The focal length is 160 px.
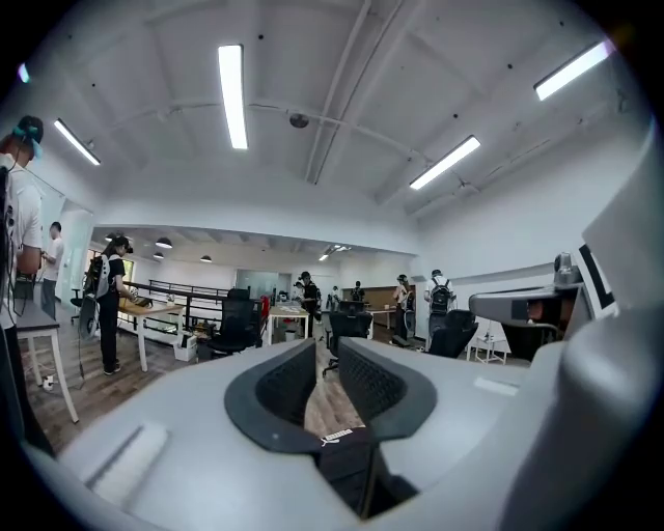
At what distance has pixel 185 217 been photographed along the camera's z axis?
7.134 ft

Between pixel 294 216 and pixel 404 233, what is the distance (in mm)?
2649

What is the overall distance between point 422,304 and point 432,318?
1.825 metres

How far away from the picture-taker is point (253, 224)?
2.575 meters

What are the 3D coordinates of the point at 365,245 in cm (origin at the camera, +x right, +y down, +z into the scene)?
(78.6, -37.5, 320.1)

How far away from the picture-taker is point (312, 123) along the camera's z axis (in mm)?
1874

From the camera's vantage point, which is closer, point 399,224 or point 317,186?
point 317,186

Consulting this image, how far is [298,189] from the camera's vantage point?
2952 millimetres

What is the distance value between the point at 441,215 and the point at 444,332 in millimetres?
3268

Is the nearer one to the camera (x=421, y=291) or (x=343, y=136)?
(x=343, y=136)

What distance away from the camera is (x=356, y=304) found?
1.769 metres

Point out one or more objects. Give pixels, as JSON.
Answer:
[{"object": "black strap", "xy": [350, 472]}]

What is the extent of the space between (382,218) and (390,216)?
289mm

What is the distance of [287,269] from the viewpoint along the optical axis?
499.3cm

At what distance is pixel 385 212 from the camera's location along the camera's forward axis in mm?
3553

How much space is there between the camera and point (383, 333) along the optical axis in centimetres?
417.7

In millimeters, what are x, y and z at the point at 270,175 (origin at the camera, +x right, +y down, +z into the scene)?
(-1159, -1757, 2794)

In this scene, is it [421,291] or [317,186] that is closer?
[317,186]
